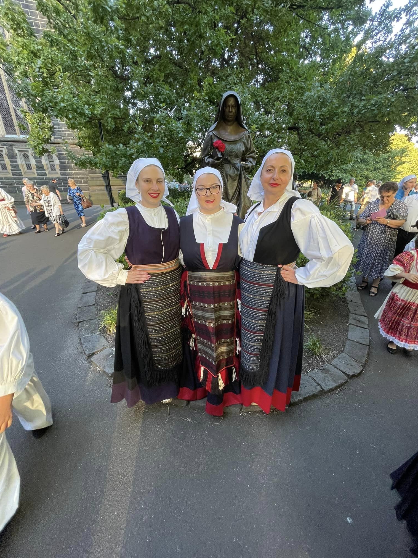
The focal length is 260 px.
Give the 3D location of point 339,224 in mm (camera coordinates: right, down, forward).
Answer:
(2521, -1053, 4972)

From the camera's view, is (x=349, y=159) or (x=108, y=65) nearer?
(x=108, y=65)

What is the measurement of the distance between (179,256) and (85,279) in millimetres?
4301

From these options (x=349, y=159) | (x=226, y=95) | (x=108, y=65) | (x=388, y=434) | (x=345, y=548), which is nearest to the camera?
(x=345, y=548)

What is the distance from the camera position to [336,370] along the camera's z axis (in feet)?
9.77

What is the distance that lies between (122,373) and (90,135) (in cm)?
723

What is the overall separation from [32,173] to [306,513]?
1926cm

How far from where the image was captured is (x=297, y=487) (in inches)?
74.8

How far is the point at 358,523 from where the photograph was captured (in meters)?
1.70

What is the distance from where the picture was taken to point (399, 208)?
4.15 m

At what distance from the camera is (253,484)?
1.92m

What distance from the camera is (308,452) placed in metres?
2.14

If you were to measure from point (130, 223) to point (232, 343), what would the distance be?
1.32 m

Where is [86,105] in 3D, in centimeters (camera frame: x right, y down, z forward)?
(-266, -374, 558)

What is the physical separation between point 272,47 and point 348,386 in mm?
8698

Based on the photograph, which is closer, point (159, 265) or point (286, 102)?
point (159, 265)

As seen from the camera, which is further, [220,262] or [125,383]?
[125,383]

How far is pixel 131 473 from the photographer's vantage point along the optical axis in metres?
2.00

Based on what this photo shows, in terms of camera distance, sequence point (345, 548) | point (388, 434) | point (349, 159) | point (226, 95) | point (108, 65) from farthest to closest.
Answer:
1. point (349, 159)
2. point (108, 65)
3. point (226, 95)
4. point (388, 434)
5. point (345, 548)

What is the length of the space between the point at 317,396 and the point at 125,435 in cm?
193

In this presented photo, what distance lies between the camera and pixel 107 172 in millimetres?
7326

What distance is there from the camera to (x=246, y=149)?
4.31 metres

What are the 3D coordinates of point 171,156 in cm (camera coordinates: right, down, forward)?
(-93, -304, 639)
